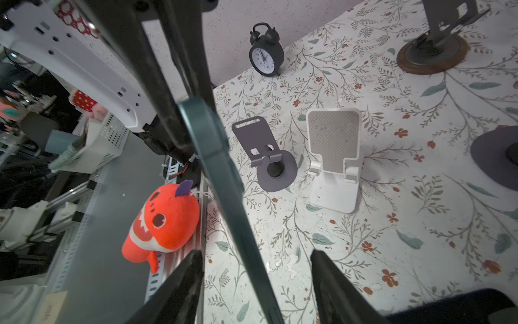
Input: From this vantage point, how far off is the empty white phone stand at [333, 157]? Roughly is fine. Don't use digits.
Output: Twenty-five centimetres
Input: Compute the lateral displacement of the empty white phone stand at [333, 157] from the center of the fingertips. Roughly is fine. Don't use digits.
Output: Right eleven centimetres
